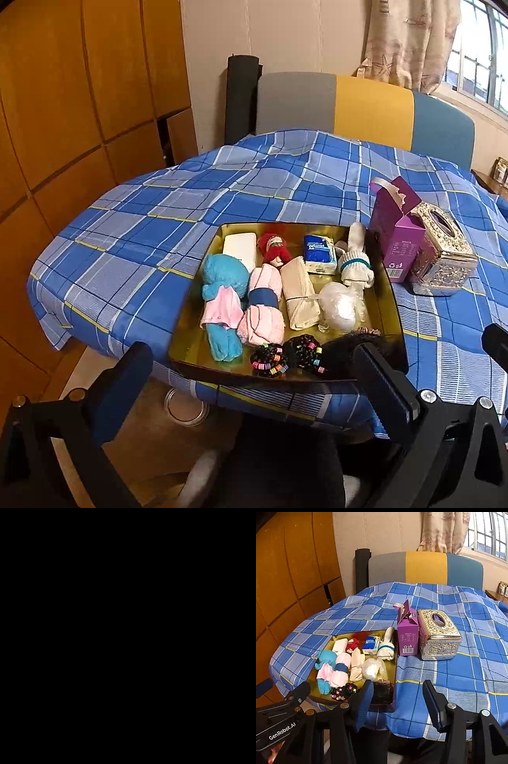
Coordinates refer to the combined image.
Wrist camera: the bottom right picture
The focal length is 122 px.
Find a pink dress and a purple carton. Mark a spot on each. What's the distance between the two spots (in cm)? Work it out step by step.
Pink dress: at (325, 672), depth ~ 32.5 cm
Purple carton: at (407, 633), depth ~ 34.6 cm
Difference in the image plane ~ 27.9 cm
Depth difference = 34.6 - 32.5 = 2.1 cm
Straight-line distance = sqrt(difference in the image plane**2 + depth difference**2) = sqrt(27.9**2 + 2.1**2) = 28.0 cm
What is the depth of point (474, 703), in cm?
25.9
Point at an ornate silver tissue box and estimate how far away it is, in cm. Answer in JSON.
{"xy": [438, 633], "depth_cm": 32.0}
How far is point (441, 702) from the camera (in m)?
0.082
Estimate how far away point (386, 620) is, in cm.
58.6
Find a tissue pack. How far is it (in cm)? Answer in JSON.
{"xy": [369, 645], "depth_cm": 41.2}
